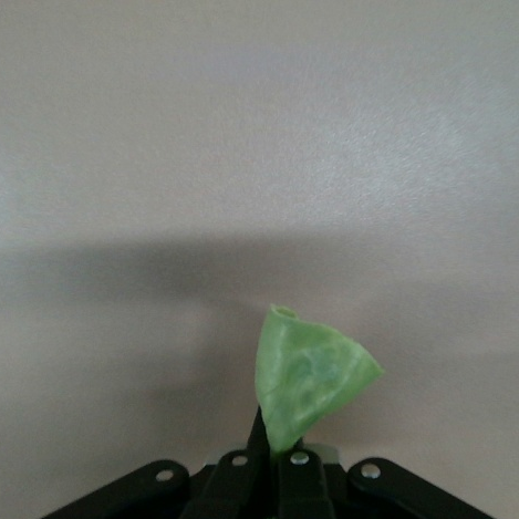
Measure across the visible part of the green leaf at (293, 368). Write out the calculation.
Physical size ≈ 3.4 cm
Edges: (262, 328), (329, 413)
Size in pixels = sqrt((329 - 262)^2 + (413 - 328)^2) = 108 px
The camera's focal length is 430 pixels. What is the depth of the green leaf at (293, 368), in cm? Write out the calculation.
Distance = focal length * physical size / size in pixels = 430 * 3.4 / 108 = 13.5 cm
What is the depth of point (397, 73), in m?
0.178
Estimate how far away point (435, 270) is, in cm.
18.8
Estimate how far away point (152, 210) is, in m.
0.183
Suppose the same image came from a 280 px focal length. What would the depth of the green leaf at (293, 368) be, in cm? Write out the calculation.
Distance = focal length * physical size / size in pixels = 280 * 3.4 / 108 = 8.8 cm
